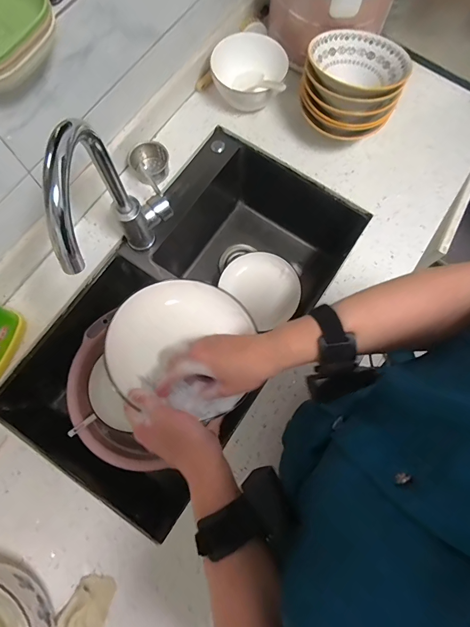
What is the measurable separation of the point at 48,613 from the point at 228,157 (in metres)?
0.820

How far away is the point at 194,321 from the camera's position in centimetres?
47.6

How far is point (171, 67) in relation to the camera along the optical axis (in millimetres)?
705

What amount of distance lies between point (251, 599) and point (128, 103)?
805 millimetres

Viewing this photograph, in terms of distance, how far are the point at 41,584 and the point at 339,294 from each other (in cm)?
65.3

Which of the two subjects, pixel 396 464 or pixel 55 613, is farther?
pixel 55 613

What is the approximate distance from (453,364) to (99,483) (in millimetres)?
595

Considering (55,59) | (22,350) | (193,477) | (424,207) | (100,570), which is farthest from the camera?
(424,207)

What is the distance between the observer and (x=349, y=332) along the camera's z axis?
0.345m

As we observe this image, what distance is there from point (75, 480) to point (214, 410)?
31.9 centimetres

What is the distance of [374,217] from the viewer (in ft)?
2.253

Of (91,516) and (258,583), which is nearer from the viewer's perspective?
(258,583)

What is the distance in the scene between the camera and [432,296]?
1.075ft

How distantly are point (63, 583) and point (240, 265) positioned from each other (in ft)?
2.135

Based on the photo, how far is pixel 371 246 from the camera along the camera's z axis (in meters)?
0.669

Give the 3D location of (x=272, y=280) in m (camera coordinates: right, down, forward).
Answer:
(0.089, -0.078, 0.842)

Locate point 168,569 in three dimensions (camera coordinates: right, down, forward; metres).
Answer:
(-0.099, 0.378, 0.525)

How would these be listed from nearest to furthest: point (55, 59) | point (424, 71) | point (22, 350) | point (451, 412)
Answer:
point (451, 412)
point (55, 59)
point (22, 350)
point (424, 71)

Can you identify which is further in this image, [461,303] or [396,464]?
[461,303]

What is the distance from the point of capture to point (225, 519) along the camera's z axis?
0.344 meters

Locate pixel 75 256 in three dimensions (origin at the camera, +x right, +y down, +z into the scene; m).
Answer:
(-0.166, -0.059, 0.371)

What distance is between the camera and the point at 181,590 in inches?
20.40

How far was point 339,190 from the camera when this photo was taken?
0.701m
